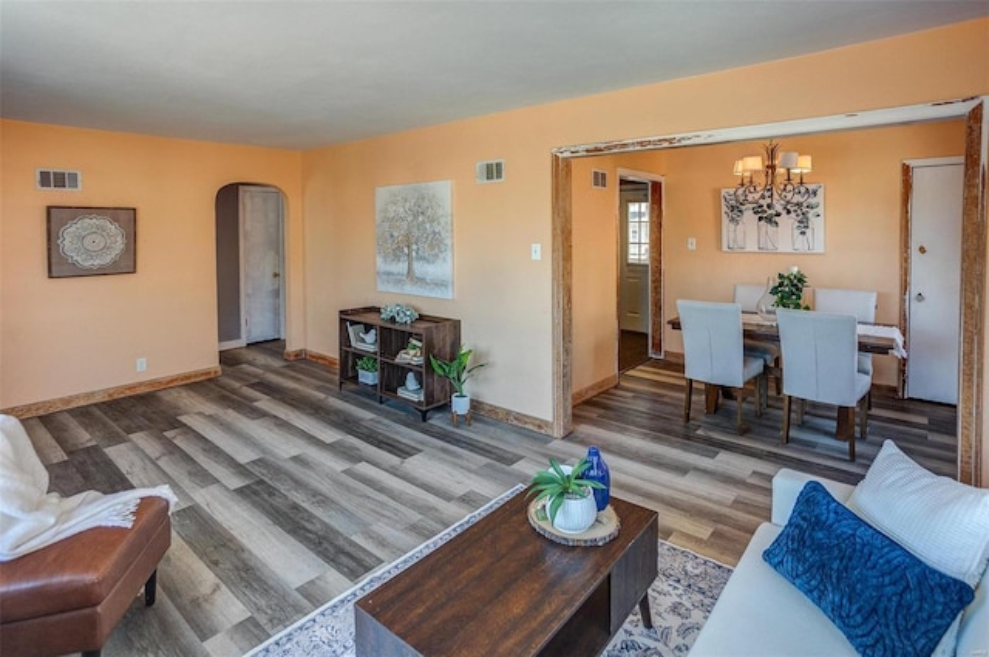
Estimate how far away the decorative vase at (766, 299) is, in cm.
482.8
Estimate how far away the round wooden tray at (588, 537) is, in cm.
192.3
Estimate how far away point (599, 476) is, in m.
2.02
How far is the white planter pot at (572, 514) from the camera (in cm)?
190.8
